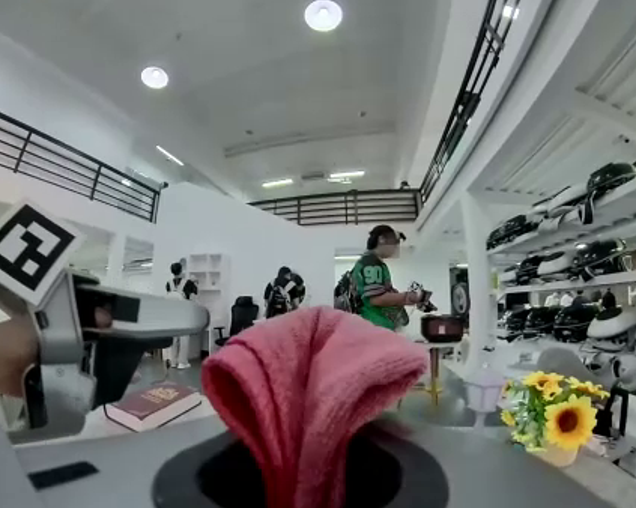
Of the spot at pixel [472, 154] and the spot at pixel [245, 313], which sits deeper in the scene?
the spot at pixel [245, 313]
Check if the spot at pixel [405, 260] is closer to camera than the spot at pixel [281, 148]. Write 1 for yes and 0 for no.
1
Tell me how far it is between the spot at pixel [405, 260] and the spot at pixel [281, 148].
497 centimetres
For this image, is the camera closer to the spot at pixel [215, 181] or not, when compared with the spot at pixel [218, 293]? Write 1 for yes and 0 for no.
0
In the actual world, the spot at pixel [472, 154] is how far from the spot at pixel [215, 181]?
732 centimetres
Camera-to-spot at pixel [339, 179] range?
818 centimetres
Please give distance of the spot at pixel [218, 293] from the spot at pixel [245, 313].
63 centimetres
